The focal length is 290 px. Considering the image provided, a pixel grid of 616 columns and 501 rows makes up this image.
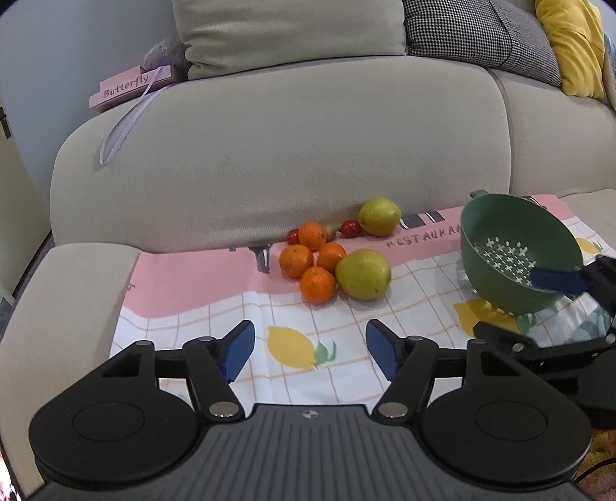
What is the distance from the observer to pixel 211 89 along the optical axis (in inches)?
15.67

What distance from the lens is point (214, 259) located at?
443 mm

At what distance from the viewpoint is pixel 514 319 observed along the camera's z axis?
309 millimetres

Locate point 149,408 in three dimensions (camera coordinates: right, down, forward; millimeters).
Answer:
(-39, 36, 55)

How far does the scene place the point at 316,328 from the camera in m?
0.342

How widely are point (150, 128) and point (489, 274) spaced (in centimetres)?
53.6

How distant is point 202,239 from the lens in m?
0.468

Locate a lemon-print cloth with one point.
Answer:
[193, 332]

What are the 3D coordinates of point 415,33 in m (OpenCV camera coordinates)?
(0.209, -0.452, 0.428)

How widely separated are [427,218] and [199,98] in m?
0.444

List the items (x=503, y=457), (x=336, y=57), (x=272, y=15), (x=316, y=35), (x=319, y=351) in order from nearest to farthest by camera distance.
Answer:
(x=503, y=457), (x=319, y=351), (x=272, y=15), (x=316, y=35), (x=336, y=57)

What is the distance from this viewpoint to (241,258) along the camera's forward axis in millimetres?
438

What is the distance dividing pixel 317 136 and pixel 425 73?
251 mm

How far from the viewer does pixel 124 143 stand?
38.9cm

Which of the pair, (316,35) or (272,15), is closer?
(272,15)

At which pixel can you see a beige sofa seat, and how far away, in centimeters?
[73, 270], 37.7 centimeters

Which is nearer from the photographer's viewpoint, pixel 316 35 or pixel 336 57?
pixel 316 35

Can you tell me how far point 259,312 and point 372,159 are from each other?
30.2 centimetres

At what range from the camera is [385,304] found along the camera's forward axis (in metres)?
0.358
